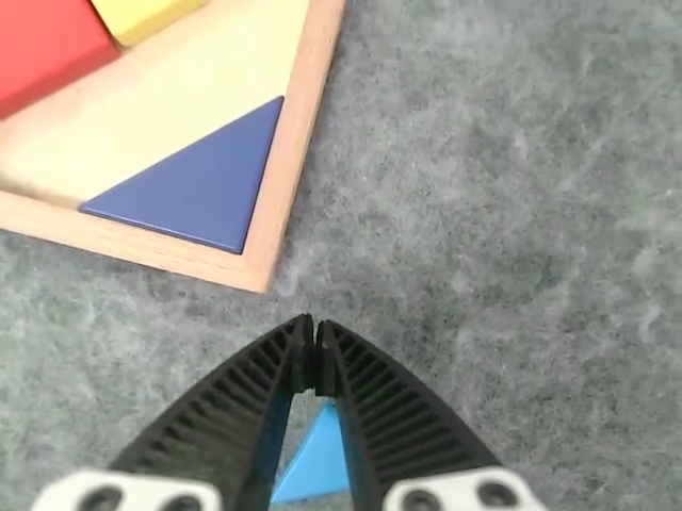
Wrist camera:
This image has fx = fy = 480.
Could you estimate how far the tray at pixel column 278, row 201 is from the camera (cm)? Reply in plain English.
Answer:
Looks like 14.2 cm.
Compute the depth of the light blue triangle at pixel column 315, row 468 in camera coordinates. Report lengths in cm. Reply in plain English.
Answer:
Roughly 14.7 cm from the viewpoint.
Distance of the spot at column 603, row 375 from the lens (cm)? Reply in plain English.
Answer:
Around 15.8 cm.
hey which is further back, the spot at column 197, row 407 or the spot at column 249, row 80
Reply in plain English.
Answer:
The spot at column 249, row 80 lies farther out.
